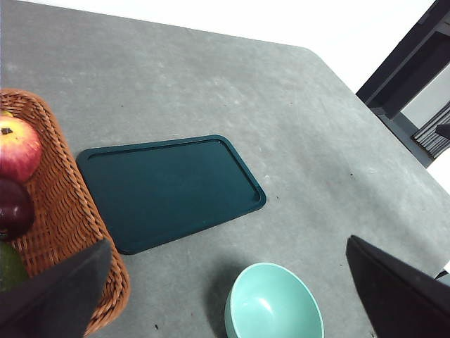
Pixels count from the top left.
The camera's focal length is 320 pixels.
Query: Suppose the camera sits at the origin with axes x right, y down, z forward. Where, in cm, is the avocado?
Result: (-18.0, 8.6, 26.5)
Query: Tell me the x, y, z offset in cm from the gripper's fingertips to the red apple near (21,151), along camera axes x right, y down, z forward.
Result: (-20.9, -4.8, 19.7)
